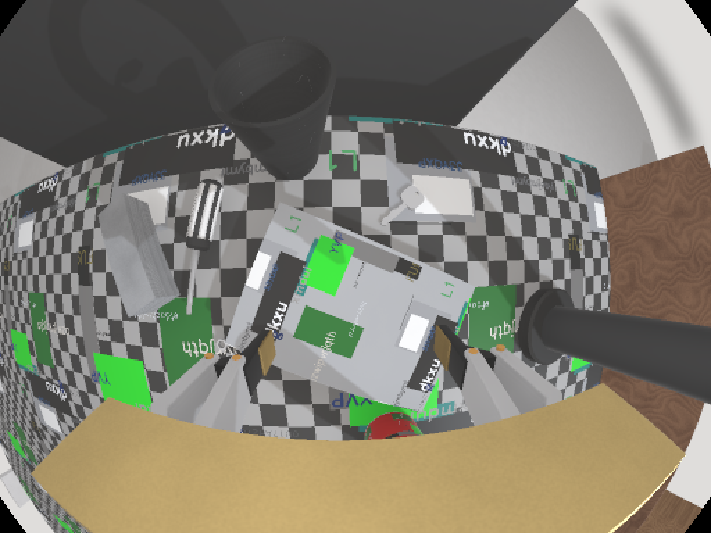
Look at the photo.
Operator: Who is nearer to the camera, the key at (407, 203) or the screwdriver at (202, 225)?
Robot: screwdriver
Operator: Tell me the distance from the viewpoint to the block at (136, 256). (in cm) A rough figure will do. Number only.
Robot: 16
Operator: From this vantage point, how far off is the book at (347, 310)? (in cm) A rough figure will do. Number only.
Robot: 20
Operator: Please compute the straight-line distance between the point at (59, 231) and the screwdriver at (202, 225). (in cm) A rough figure will do. Number only.
Robot: 26
Operator: For this image, determine the depth of the point at (336, 342). (in cm) A rough figure will do. Number only.
Robot: 20
Operator: Depth of the point at (175, 151) from the viewer? (in cm) A rough figure will do. Number only.
Robot: 21
Operator: The point at (232, 200) to the book at (347, 310), how far? (in cm) A rough figure will do. Number only.
Robot: 14
Operator: Between the key at (407, 203) and the block at (136, 256), how far is it? (in cm) A rough figure will do. Number only.
Robot: 24
